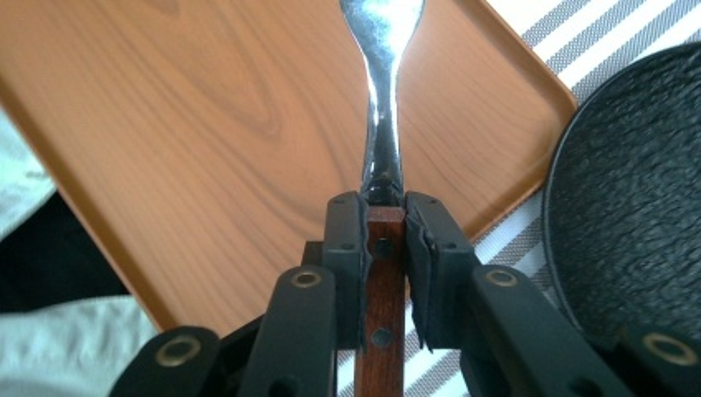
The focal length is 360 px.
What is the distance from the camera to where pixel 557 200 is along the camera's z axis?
19.3 cm

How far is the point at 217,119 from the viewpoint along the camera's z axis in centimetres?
22.3

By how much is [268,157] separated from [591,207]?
0.613ft

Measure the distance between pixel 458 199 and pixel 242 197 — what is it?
0.13 meters

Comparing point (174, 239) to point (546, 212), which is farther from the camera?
point (174, 239)

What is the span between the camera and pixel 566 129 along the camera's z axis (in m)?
0.20

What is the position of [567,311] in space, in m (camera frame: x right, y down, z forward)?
(0.115, 0.060, 0.188)

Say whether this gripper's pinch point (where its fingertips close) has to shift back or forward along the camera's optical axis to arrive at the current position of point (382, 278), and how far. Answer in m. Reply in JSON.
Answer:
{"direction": "back", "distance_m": 0.022}

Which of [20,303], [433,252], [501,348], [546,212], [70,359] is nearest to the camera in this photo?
[501,348]

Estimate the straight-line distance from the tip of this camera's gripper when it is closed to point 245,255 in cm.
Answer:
12.6

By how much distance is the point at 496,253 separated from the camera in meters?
0.21

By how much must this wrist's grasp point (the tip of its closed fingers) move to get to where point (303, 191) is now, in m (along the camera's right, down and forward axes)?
(-0.037, -0.011, 0.104)

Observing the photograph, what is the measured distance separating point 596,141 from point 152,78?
0.27m

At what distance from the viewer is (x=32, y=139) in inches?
8.51

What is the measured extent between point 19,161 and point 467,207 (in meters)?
0.28

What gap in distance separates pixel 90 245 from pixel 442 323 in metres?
0.25

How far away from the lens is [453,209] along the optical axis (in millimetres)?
213

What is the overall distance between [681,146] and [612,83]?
57 mm

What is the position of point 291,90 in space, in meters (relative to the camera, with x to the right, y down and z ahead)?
(-0.036, -0.067, 0.224)

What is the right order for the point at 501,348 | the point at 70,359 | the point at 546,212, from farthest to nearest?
the point at 70,359, the point at 546,212, the point at 501,348

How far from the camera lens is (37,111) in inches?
8.83

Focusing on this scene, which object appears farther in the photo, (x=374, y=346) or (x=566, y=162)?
(x=566, y=162)

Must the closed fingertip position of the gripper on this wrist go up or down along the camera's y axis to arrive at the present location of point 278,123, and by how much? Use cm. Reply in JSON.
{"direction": "up", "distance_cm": 5.3}

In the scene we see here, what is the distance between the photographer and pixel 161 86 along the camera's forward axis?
22.6cm

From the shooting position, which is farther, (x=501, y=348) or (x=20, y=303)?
(x=20, y=303)

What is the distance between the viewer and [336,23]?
0.23 meters

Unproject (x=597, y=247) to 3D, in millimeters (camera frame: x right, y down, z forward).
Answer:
(137, 27, 197)
